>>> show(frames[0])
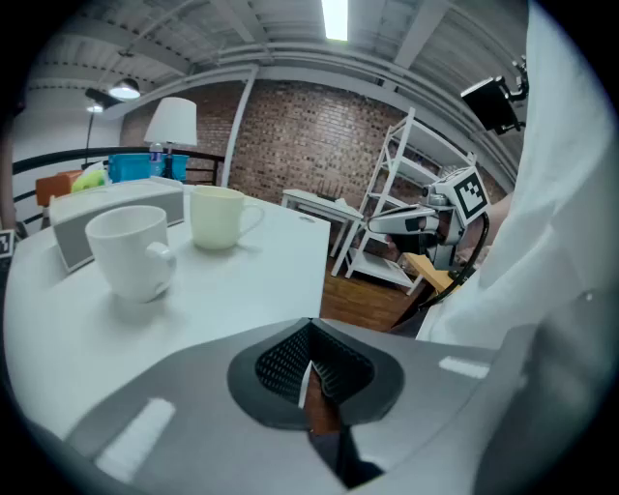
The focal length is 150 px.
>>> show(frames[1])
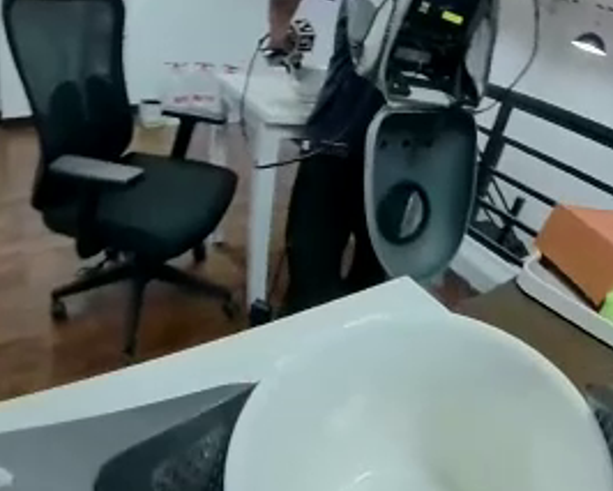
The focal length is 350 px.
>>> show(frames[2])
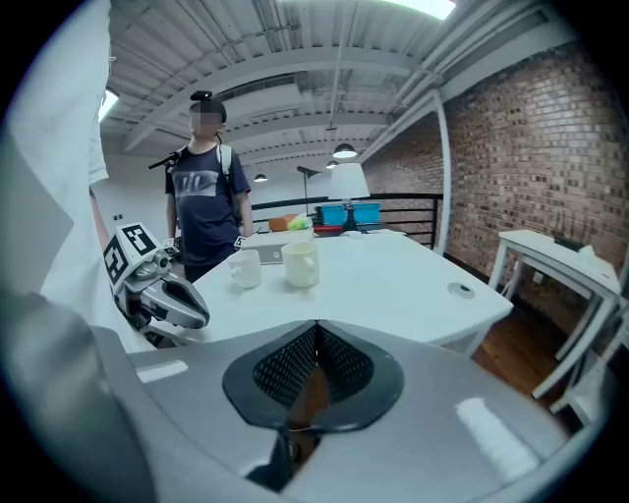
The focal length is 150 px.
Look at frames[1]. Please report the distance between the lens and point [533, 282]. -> 1.2 feet
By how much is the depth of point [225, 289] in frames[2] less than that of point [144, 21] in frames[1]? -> 7.9 feet
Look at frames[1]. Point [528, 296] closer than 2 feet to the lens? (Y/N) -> Y
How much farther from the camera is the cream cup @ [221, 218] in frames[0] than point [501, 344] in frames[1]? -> 0.4 feet
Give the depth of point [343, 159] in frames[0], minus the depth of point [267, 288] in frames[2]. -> 4.7 feet
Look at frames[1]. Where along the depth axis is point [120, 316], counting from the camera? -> 4.2 feet
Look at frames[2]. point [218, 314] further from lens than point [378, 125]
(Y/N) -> N
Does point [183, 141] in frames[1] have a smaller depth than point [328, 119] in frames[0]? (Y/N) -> Y
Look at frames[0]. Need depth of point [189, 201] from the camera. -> 1.3 feet
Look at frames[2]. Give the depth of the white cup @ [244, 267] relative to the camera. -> 1.1 feet
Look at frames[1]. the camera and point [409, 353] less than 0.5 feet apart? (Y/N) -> Y
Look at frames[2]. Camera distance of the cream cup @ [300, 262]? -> 1.0 feet
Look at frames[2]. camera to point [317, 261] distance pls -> 1.1 feet
